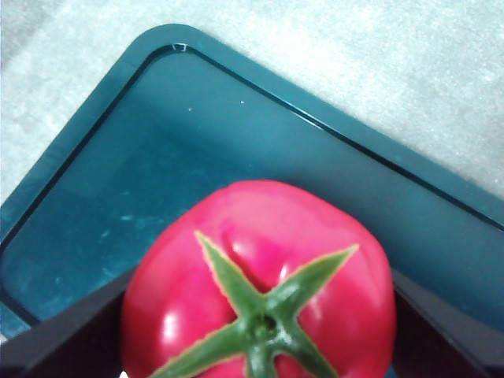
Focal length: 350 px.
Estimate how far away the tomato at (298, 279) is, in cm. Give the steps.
Real span ≈ 7.4 cm
Edges: (132, 279), (390, 279)
Span in the image = 390 - 132 = 258 px
Depth = focal length * real span / span in the image = 350 * 7.4 / 258 = 10.0 cm
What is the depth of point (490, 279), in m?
0.141
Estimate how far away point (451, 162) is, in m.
0.154
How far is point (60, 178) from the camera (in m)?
0.164
